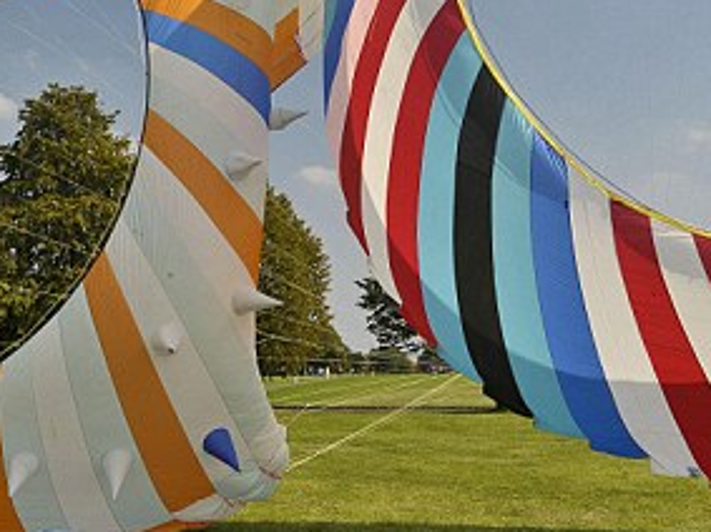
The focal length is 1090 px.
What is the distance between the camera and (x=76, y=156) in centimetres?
1541

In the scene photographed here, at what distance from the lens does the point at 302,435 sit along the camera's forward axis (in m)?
17.9

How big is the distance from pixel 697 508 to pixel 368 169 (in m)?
4.82

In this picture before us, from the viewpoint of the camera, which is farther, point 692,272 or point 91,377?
point 91,377

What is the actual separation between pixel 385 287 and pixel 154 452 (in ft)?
6.90

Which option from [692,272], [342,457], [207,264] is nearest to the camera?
[692,272]

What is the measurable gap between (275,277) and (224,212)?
115 inches

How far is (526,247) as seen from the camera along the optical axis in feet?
20.5

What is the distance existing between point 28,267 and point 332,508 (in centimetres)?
843

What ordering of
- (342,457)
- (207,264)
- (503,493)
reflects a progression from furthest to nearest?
(342,457) > (503,493) > (207,264)

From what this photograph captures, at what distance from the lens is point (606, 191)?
20.2ft

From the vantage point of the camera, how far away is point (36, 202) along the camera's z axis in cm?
1451

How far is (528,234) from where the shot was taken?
6217mm

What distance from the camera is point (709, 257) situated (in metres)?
6.16

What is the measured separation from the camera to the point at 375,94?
6.53 meters

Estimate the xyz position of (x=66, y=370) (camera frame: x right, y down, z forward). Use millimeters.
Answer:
(-1926, 688, 7618)

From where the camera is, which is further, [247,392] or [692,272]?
[247,392]

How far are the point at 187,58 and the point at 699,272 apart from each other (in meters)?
3.79

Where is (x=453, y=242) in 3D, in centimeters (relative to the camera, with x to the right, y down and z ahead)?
(58, -14, 635)

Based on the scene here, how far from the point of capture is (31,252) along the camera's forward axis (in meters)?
16.1

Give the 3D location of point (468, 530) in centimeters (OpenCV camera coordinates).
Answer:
(87, 201, 839)

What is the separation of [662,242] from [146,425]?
360cm

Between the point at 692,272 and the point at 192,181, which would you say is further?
the point at 192,181
